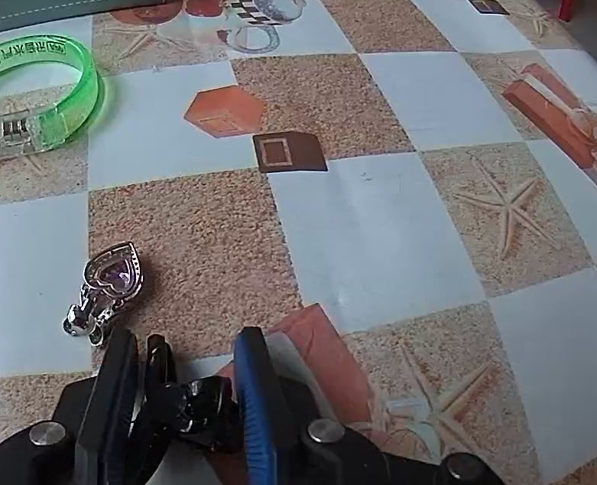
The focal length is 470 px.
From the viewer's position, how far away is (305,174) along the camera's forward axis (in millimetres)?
168

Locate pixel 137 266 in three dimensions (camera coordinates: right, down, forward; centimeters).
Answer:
(-4.7, 0.7, 13.2)

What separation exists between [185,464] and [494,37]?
0.266 m

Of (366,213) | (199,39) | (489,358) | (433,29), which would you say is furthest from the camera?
(433,29)

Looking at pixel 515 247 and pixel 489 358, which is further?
pixel 515 247

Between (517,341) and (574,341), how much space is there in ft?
0.088

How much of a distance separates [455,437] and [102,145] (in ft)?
0.516

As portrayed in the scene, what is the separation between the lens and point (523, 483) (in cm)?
11.7

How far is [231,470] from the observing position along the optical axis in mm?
110

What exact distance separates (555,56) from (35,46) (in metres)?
0.293

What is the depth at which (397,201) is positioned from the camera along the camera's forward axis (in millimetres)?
168

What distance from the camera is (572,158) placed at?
19.7cm

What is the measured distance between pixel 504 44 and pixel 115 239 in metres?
0.239

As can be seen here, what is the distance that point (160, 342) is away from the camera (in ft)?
0.391

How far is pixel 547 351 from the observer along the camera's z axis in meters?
0.143

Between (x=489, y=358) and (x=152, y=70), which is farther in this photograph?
(x=152, y=70)

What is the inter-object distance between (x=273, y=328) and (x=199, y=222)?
0.044 m

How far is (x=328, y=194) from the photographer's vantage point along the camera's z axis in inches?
6.49

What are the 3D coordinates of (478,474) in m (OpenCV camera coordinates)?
(0.035, 0.040, 0.073)

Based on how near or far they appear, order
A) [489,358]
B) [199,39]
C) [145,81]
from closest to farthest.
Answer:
[489,358] → [145,81] → [199,39]

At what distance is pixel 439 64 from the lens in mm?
220

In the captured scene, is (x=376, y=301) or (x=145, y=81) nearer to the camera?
(x=376, y=301)

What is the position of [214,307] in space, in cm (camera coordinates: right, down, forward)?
(-2.4, 1.9, 13.6)
